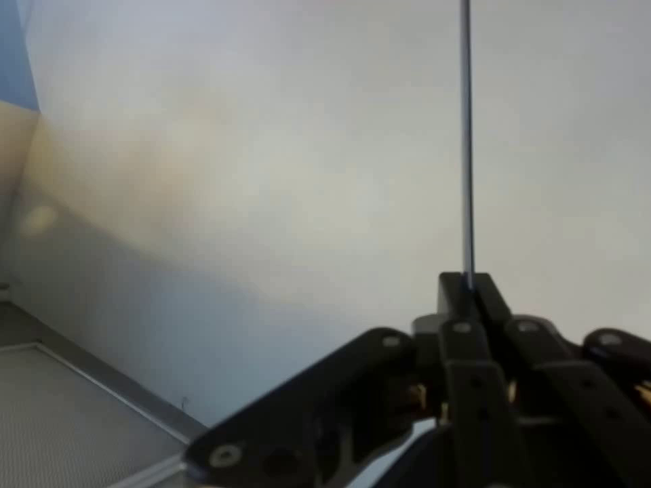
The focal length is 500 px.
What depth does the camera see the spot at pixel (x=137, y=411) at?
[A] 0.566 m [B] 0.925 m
[A] 0.566 m
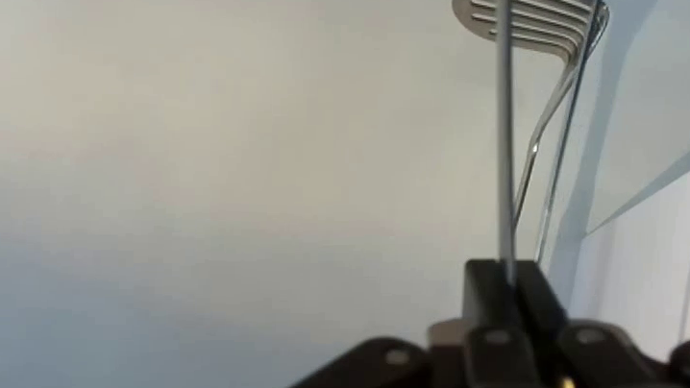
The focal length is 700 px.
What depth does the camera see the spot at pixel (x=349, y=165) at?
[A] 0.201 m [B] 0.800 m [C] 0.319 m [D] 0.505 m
[D] 0.505 m
